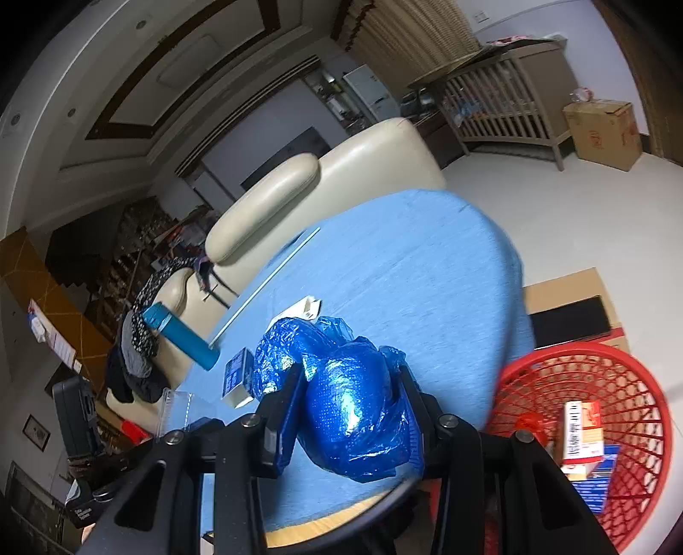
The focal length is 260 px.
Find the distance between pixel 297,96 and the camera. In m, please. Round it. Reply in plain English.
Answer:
In this image, the depth of pixel 297,96 is roughly 3.42 m.
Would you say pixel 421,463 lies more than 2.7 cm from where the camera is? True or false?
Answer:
True.
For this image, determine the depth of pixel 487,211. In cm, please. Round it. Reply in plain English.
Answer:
Seen from the camera, pixel 487,211 lies at a depth of 137 cm.
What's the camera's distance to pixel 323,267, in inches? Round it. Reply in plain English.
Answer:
The estimated depth of pixel 323,267 from the camera is 23 in.
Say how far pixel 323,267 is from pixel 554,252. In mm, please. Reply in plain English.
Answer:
The direct distance between pixel 323,267 and pixel 554,252 works out to 1016 mm.
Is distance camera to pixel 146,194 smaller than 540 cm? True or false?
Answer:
True.
